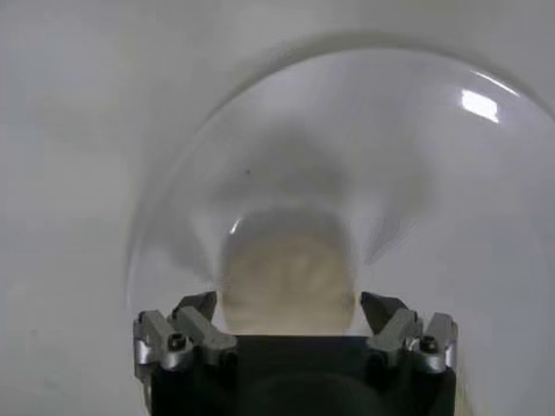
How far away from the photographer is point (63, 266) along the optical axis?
0.794 feet

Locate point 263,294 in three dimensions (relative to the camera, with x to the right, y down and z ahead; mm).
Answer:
(-9, 57, 250)

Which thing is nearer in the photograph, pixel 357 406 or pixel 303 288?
pixel 357 406

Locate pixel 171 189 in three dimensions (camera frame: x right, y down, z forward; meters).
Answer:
(-0.065, -0.011, 0.231)

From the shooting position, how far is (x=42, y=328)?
241mm

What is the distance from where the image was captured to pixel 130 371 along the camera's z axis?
24.6 centimetres

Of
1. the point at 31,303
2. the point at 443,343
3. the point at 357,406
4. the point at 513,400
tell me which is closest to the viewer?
the point at 357,406

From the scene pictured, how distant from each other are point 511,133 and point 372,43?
10.9 centimetres

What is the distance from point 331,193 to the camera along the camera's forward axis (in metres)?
0.25

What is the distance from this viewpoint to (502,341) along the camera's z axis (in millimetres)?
266

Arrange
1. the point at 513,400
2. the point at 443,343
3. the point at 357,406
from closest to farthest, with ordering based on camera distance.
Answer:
the point at 357,406 < the point at 443,343 < the point at 513,400

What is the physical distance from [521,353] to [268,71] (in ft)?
0.86

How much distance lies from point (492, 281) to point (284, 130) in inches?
6.99

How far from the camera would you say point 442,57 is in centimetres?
23.8

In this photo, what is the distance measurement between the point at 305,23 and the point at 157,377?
8.84 inches

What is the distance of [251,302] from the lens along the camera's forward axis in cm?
24.9

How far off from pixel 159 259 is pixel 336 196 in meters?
0.12

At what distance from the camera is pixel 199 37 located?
9.69 inches

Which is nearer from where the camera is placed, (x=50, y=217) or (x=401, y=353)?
(x=401, y=353)

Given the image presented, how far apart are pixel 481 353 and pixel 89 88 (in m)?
0.32

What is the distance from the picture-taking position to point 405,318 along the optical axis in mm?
172

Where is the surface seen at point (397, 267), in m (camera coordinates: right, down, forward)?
(0.081, 0.040, 0.258)
